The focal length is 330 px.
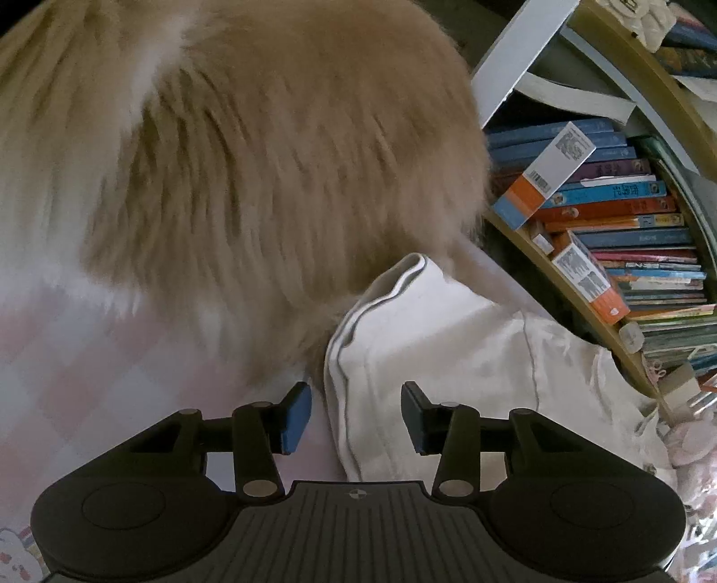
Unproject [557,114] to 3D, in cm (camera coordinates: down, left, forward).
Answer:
(-23.5, -24.0, 30.7)

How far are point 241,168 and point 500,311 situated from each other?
0.264 meters

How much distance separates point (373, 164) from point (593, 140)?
1.211ft

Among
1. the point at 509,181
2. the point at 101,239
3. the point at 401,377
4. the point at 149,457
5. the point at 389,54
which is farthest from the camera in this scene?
the point at 509,181

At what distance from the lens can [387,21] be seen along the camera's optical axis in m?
0.114

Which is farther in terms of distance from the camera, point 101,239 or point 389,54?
point 389,54

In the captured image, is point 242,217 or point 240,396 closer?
point 242,217

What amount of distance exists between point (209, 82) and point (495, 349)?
0.860 feet

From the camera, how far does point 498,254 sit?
404mm

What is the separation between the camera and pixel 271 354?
146 millimetres

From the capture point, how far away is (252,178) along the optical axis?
0.113m

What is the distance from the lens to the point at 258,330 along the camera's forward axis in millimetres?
140

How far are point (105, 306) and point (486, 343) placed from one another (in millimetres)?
258

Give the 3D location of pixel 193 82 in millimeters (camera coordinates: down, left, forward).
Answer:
(-78, 58, 86)

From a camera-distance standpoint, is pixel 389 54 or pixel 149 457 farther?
pixel 389 54

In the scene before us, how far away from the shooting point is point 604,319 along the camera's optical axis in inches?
14.60

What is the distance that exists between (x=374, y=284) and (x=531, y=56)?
0.958ft

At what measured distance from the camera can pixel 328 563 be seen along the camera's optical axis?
4.1 cm

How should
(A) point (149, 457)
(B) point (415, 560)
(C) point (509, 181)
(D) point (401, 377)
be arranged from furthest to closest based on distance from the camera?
(C) point (509, 181), (D) point (401, 377), (A) point (149, 457), (B) point (415, 560)

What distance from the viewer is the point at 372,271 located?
0.503 feet

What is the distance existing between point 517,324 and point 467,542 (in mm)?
294

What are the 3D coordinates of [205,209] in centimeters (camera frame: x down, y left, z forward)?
(-3.6, 5.7, 11.1)

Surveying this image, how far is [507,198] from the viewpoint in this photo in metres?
0.335
